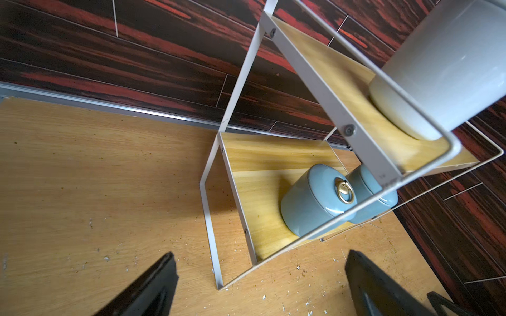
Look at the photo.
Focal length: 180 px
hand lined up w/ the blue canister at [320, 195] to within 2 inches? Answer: no
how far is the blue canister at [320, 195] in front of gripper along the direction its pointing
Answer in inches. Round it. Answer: roughly 4 inches
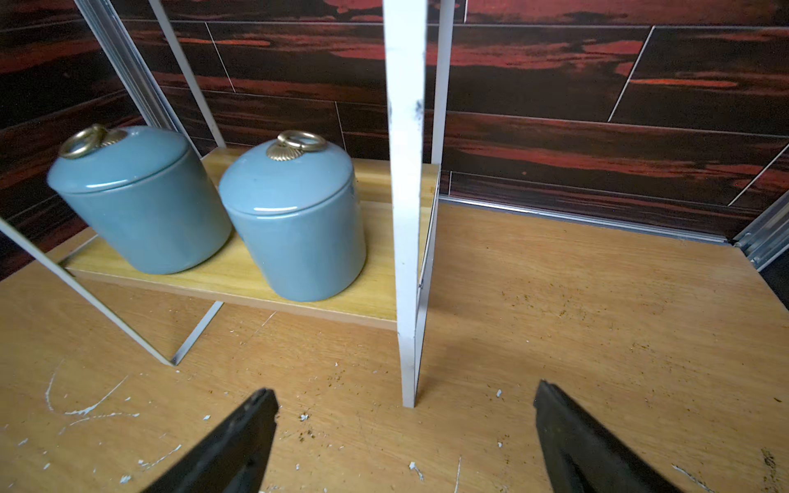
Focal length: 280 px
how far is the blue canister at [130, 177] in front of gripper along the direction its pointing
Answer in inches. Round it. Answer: roughly 4 inches
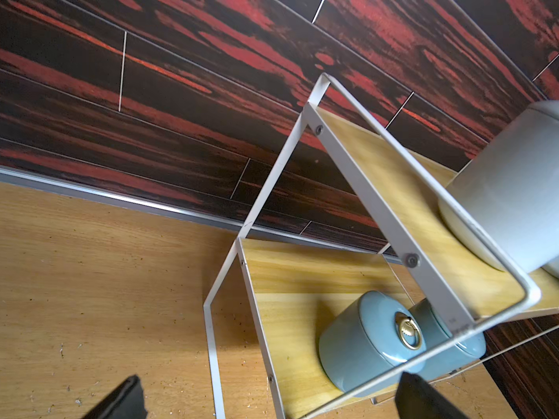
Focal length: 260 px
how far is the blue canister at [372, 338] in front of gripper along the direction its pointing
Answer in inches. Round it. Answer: roughly 4 inches
